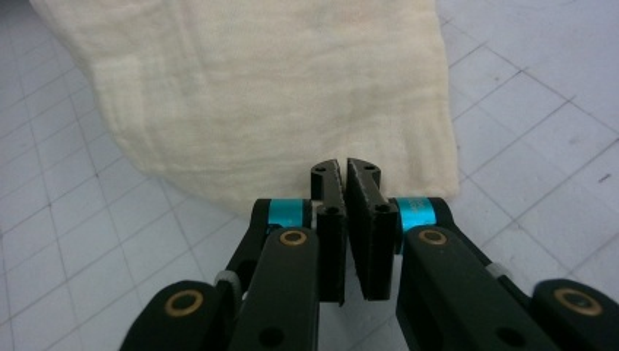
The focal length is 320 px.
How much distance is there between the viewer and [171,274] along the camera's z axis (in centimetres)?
11.5

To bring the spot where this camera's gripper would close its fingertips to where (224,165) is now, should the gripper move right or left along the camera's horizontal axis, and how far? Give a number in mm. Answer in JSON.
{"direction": "left", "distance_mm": 40}

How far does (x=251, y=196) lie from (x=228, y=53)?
5.4cm

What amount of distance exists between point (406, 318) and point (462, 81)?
0.097 m

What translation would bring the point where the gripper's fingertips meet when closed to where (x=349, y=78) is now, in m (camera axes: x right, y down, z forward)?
(0.006, -0.043, 0.007)

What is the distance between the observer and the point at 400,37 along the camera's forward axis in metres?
0.122

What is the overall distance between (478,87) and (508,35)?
0.099 ft

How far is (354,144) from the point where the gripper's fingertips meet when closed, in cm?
1.9

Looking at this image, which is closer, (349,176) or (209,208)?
(349,176)

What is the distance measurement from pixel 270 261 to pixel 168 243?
0.246 ft

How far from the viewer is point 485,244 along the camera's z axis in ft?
0.325

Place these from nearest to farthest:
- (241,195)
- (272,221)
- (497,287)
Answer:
(497,287), (272,221), (241,195)

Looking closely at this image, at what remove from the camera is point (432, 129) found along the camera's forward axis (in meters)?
0.101

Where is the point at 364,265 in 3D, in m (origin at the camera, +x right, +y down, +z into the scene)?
(0.014, 0.023, 0.081)

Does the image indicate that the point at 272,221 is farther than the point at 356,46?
No

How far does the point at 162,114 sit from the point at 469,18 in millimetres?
138

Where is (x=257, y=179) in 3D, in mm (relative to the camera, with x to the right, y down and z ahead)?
(-19, 2, 117)

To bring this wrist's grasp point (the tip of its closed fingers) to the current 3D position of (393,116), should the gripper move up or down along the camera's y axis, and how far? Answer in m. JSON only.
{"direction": "up", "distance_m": 0.027}

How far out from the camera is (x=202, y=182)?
118 millimetres

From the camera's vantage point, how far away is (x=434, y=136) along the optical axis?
102 mm

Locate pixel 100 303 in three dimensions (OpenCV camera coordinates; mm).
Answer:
(-76, 47, 115)

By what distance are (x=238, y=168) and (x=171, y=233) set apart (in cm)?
3.7

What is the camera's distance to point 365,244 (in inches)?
3.13

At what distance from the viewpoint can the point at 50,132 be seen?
6.30 inches

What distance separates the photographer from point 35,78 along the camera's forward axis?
18.2 centimetres

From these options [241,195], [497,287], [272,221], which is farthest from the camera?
[241,195]

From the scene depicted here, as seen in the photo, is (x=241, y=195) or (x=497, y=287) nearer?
(x=497, y=287)
